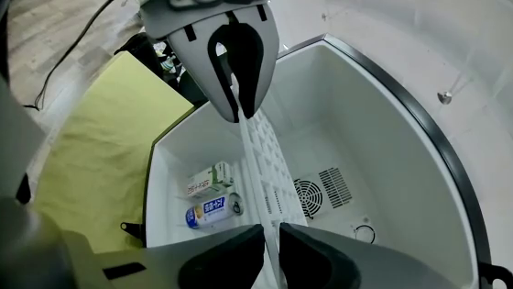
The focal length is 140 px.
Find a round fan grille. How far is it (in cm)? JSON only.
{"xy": [308, 195], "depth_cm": 30.1}
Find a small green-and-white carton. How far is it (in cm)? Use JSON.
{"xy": [210, 180], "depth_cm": 28.8}
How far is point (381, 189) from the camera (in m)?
0.204
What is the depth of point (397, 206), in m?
0.162
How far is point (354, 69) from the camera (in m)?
0.149
